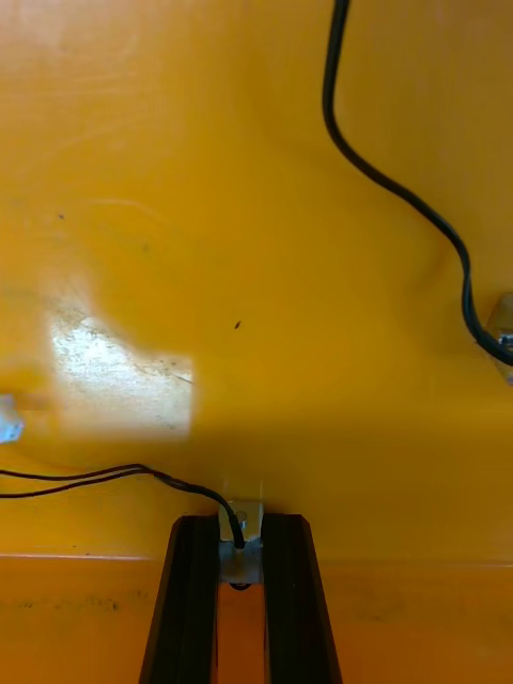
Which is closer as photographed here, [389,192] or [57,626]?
[389,192]

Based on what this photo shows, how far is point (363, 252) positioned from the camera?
0.06 meters

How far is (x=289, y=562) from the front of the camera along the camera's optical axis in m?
0.09

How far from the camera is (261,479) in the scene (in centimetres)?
9.4

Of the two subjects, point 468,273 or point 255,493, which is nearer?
point 468,273

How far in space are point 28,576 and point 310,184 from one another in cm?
12.9

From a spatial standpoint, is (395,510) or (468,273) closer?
(468,273)

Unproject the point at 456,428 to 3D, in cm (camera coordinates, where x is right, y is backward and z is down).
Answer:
(4.1, -8.2, 1.9)

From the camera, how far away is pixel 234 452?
89 millimetres

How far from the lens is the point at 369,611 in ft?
0.35

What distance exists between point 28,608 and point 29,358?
0.264ft

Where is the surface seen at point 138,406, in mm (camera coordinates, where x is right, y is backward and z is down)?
(-21, -82, 15)

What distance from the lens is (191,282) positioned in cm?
6.6

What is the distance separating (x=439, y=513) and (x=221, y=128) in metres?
0.10

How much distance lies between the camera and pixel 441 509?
98 millimetres

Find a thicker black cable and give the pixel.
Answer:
[390, 183]

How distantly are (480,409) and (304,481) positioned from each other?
0.130 ft

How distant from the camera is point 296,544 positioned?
0.295 feet

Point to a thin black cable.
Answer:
(119,472)
